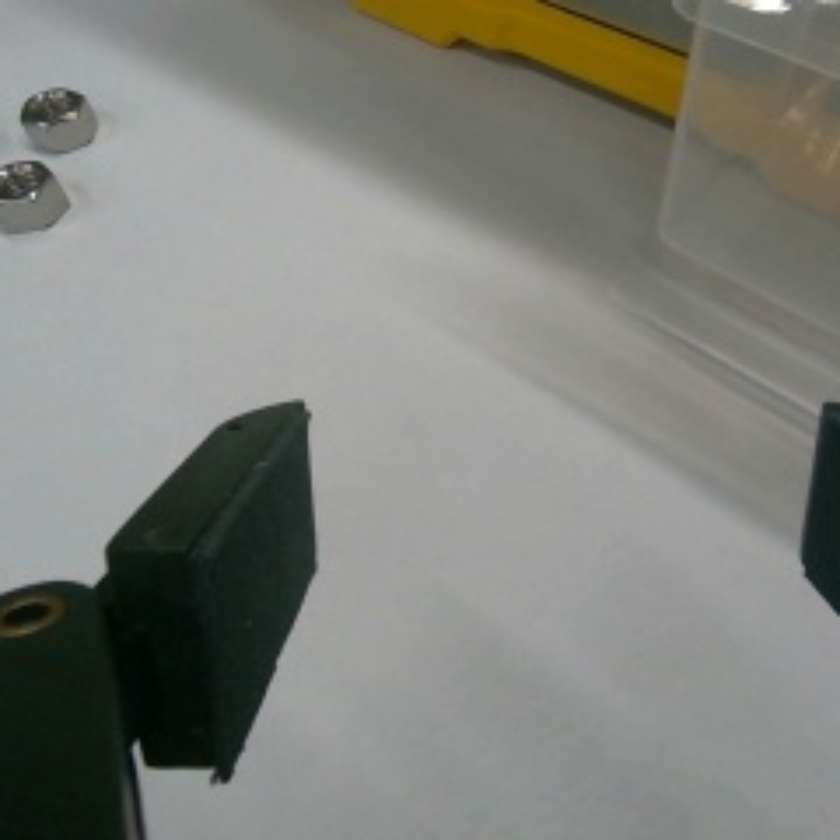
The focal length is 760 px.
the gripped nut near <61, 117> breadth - 2 cm
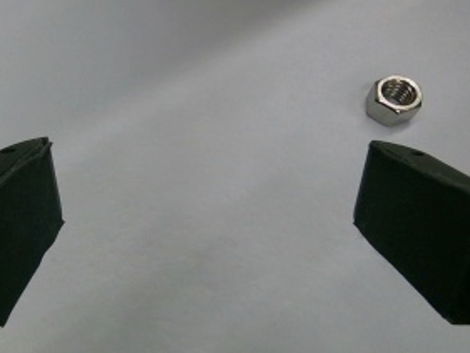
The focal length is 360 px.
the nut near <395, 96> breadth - 2 cm
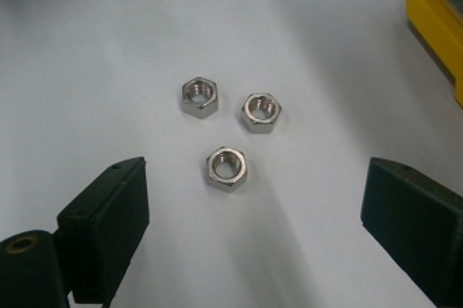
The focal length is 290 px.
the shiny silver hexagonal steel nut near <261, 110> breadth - 2 cm
